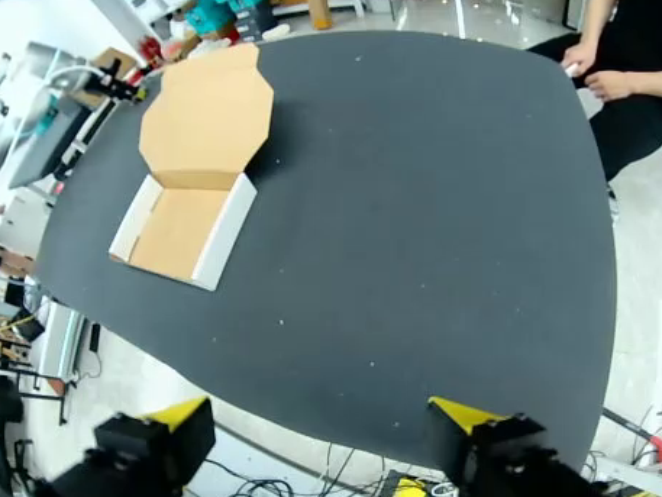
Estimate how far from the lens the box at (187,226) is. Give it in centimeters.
Approx. 39.3 centimetres
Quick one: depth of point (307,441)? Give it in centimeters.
Approx. 86.5 centimetres
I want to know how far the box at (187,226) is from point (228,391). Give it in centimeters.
Approx. 23.3 centimetres
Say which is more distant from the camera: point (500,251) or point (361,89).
Point (361,89)
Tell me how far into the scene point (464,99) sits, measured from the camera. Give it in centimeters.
Approx. 38.1 centimetres
